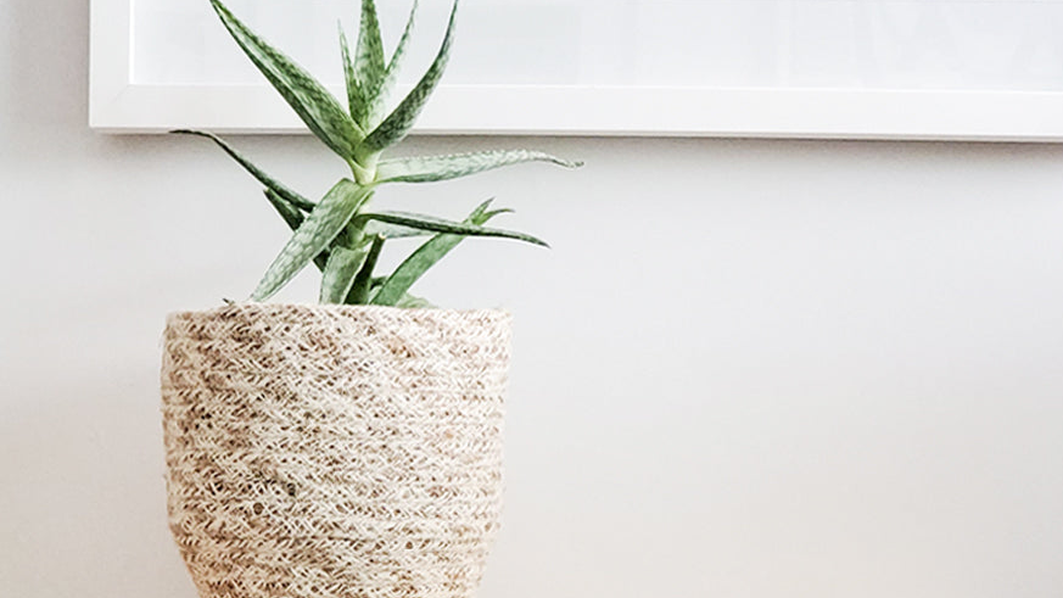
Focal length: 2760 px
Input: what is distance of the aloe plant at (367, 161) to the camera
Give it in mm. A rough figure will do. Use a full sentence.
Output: The camera's distance to the aloe plant at (367, 161) comes out to 1157 millimeters.
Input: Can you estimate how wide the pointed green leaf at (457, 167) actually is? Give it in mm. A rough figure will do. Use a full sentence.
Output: From the image, the width of the pointed green leaf at (457, 167) is estimated at 11 millimeters.
